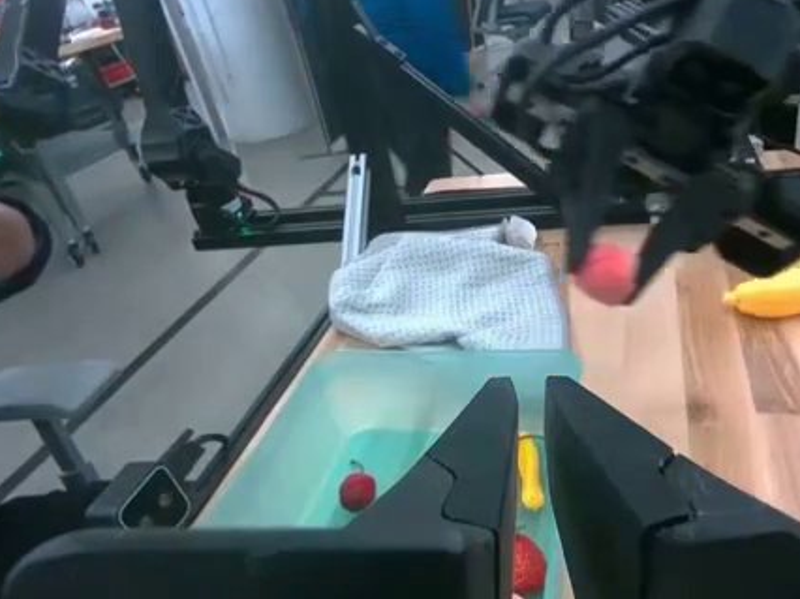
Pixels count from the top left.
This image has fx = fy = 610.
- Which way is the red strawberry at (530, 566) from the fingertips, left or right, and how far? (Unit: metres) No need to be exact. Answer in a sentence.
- Compared with the fingertips, the red strawberry at (530, 566) sits off to the side by 0.02 metres to the right.
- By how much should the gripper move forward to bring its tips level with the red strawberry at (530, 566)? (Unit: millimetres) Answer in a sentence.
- Depth-wise, along the approach, the red strawberry at (530, 566) lies in front of the fingers by 160 millimetres.
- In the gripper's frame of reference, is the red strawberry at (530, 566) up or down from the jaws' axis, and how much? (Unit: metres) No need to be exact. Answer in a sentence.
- The up/down offset of the red strawberry at (530, 566) from the tool axis, in the gripper's own frame, is 0.20 metres down.
